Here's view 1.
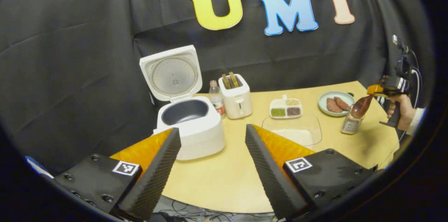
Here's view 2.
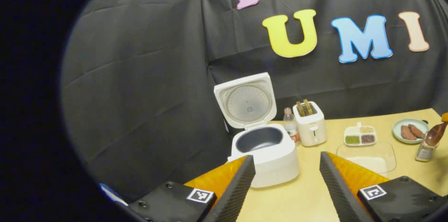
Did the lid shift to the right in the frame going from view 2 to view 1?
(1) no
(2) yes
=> (1)
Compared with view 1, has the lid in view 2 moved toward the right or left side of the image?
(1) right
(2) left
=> (1)
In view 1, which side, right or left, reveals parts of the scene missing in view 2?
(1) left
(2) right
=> (2)
